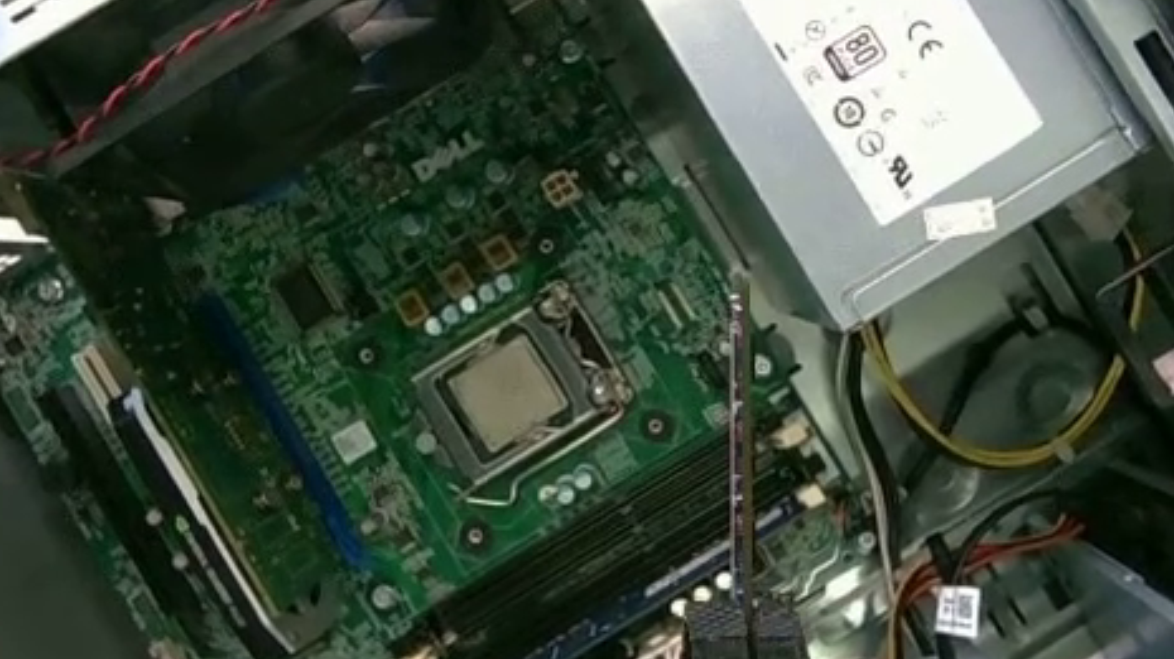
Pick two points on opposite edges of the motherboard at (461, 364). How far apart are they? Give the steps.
True span: about 24.4 cm
Opposite edges: (85, 529), (714, 254)
Span in the image = sqrt((714 - 85)^2 + (529 - 254)^2) = 686 px
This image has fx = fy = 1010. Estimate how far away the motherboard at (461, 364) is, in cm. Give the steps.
Depth = focal length * true span / span in the image = 1010 * 24.4 / 686 = 35.9 cm
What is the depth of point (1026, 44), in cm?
21.9
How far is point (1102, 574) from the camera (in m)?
0.299
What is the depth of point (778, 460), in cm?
34.6
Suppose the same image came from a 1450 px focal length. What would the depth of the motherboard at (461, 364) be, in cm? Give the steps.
Depth = focal length * true span / span in the image = 1450 * 24.4 / 686 = 51.6 cm
